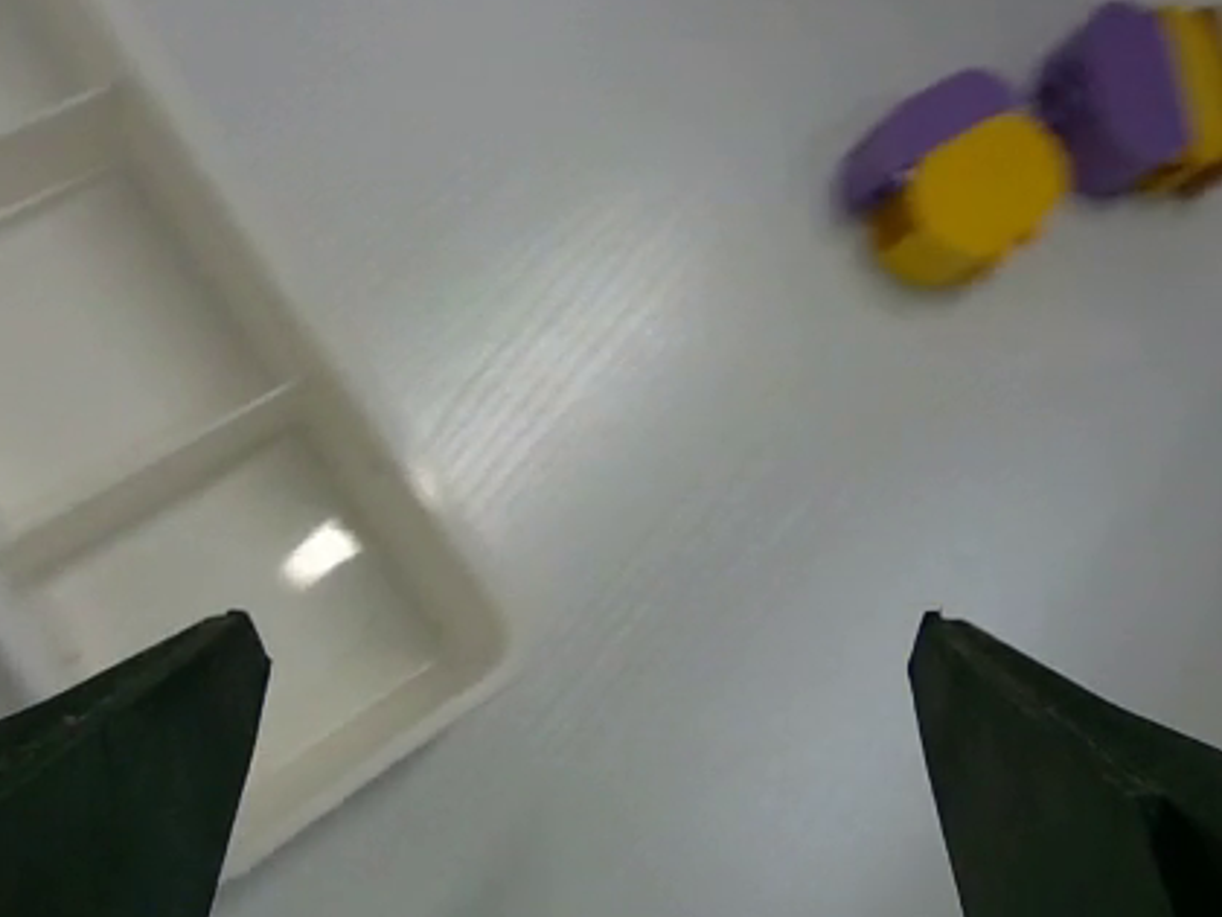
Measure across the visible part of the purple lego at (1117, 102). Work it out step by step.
Actual size ≈ 5.7 cm
Edges: (1080, 31), (1154, 173)
Size in pixels = sqrt((1154 - 1080)^2 + (173 - 31)^2) = 160 px
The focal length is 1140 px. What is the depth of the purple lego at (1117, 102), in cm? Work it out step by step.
Distance = focal length * actual size / size in pixels = 1140 * 5.7 / 160 = 40.6 cm
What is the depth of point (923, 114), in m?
0.371
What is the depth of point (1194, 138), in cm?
40.3
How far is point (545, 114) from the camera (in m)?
0.364
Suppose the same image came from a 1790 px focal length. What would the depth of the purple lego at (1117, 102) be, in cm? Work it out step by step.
Distance = focal length * actual size / size in pixels = 1790 * 5.7 / 160 = 63.8 cm
